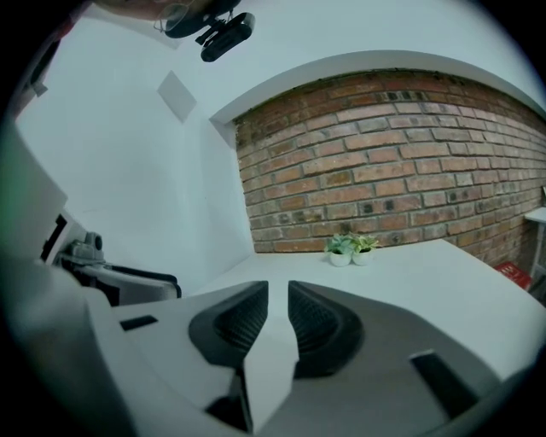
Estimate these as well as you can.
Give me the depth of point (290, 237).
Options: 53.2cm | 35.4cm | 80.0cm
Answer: 53.2cm
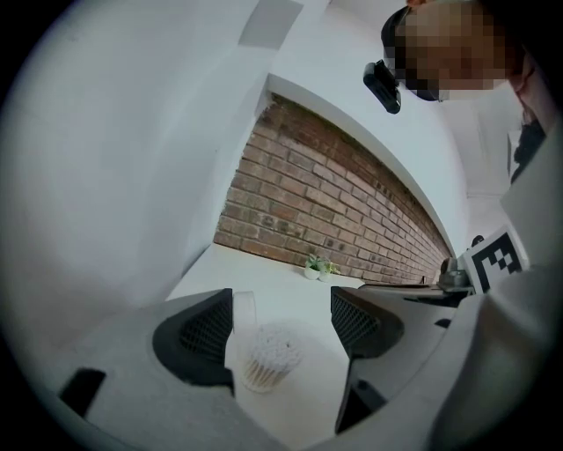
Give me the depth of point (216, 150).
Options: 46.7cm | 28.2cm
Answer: 28.2cm
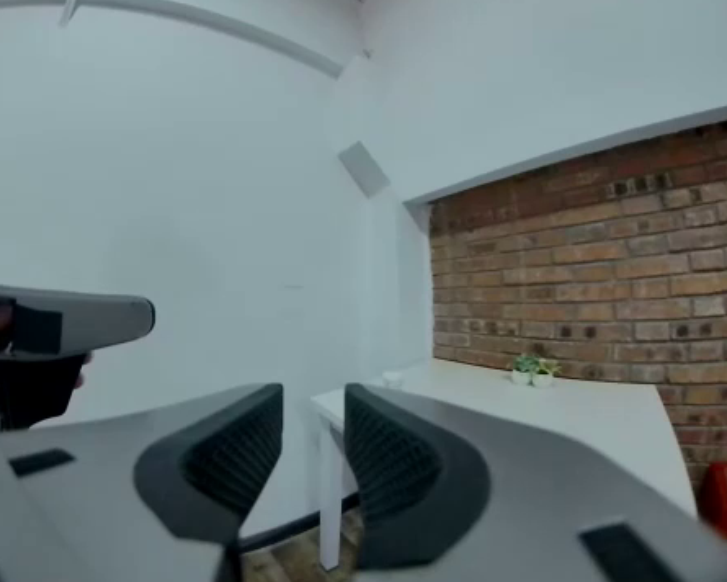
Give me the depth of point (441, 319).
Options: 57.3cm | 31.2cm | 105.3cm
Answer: 105.3cm
